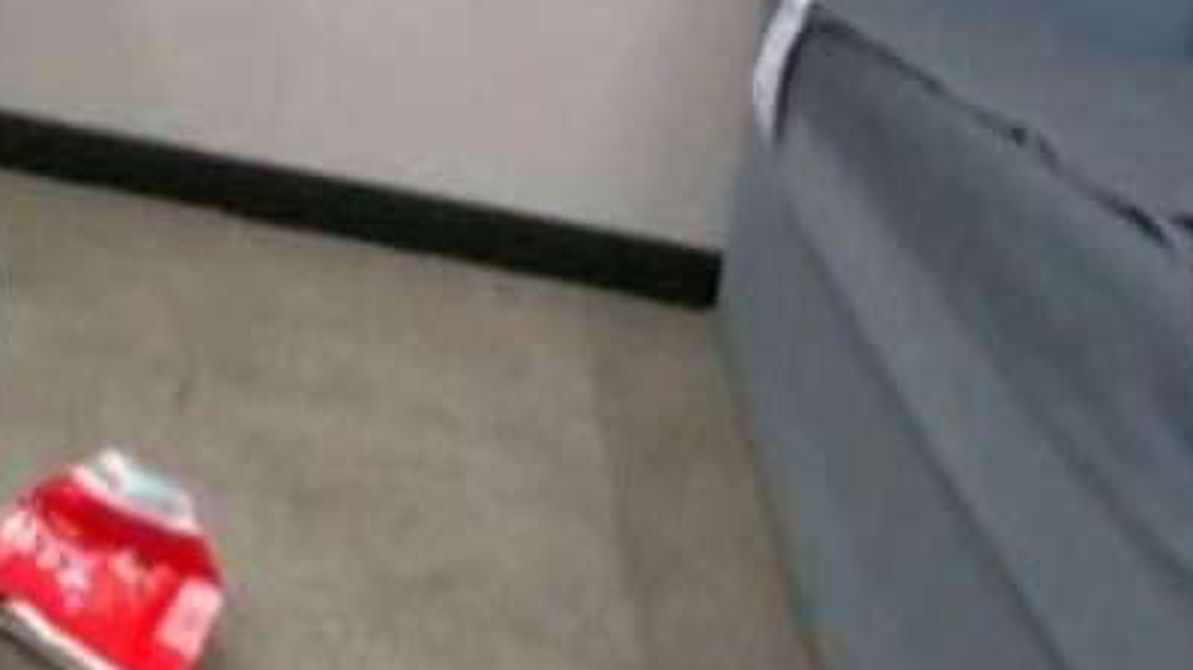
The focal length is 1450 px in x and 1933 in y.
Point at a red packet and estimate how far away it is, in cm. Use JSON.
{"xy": [94, 566], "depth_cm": 82.1}
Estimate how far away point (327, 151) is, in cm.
147.0
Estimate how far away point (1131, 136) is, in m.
0.70
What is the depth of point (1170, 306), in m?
0.52
